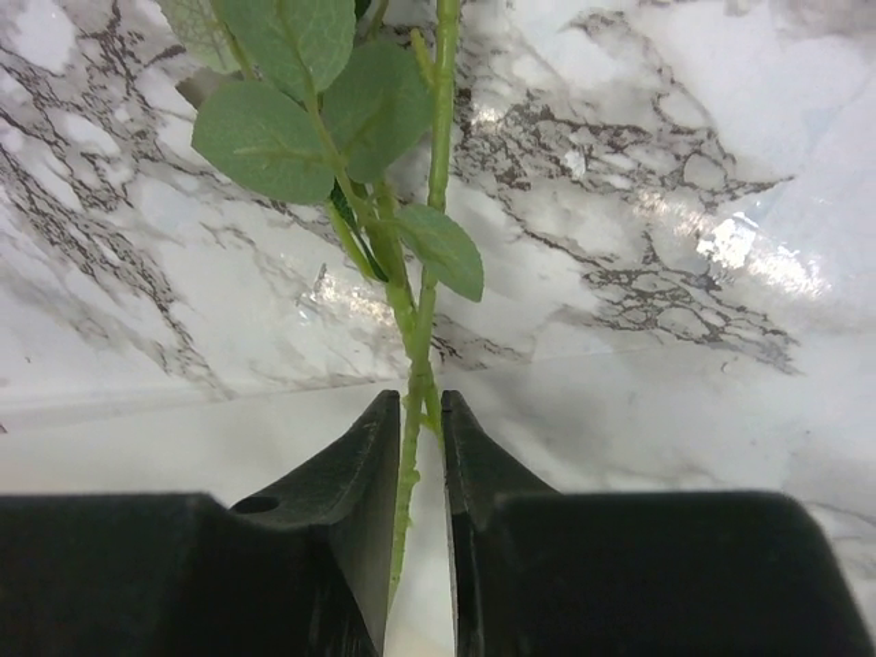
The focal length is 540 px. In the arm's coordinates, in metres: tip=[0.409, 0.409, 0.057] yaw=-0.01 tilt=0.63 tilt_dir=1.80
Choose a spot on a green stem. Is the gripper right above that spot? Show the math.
Green stem: pixel (419, 344)
Going straight down, the gripper lands at: (440, 365)
Error right in the image: about -0.005 m
Error up in the image: about 0.010 m
Image right, in the arm's axes = (cos(yaw), sin(yaw)) = (cos(-0.01), sin(-0.01)) = (1.000, -0.010)
Image up, in the arm's axes = (-sin(yaw), cos(yaw)) = (0.010, 1.000)
Move = error right * image right + error up * image up = -0.005 * (1.000, -0.010) + 0.010 * (0.010, 1.000) = (-0.005, 0.010) m
Target = tip + move = (0.409, 0.409) + (-0.005, 0.010) = (0.404, 0.419) m
Distance to move = sqrt((-0.005)^2 + 0.010^2) = 0.011 m
Lined up (within 0.02 m)? 0.011 < 0.02, so yes
